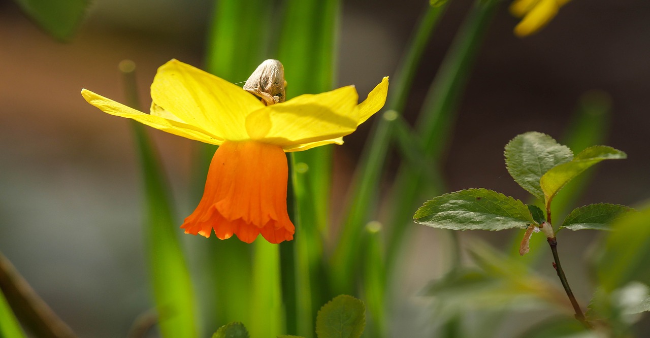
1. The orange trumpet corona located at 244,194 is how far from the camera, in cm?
13.8 centimeters
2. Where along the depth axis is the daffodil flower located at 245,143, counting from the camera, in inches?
5.5 inches
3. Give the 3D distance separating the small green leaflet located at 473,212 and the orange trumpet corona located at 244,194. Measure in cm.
4.9 centimeters
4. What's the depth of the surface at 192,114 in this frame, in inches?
5.1 inches
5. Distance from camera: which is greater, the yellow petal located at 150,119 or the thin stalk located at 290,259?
The thin stalk
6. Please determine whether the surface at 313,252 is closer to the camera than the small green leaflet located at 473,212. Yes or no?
No
